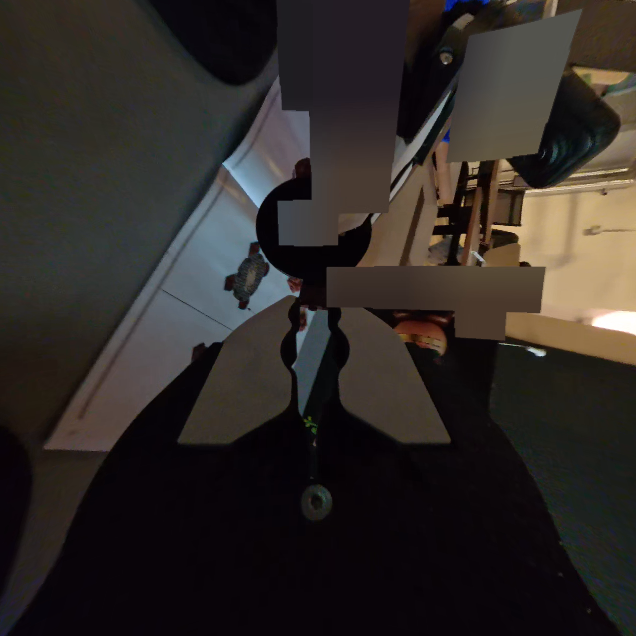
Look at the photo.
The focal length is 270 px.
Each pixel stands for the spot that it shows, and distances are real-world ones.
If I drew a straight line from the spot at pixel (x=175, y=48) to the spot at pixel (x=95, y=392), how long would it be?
19.6 cm

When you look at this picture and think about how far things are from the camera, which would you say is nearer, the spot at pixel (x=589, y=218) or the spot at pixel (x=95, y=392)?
The spot at pixel (x=95, y=392)

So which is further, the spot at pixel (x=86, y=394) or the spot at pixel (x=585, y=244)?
The spot at pixel (x=585, y=244)

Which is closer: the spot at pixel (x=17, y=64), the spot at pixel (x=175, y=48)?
The spot at pixel (x=17, y=64)

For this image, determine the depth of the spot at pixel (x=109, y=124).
13.1 cm

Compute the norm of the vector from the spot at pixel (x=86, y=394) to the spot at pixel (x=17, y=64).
14.3 cm

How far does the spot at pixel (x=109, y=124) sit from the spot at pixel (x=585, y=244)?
570.7 cm

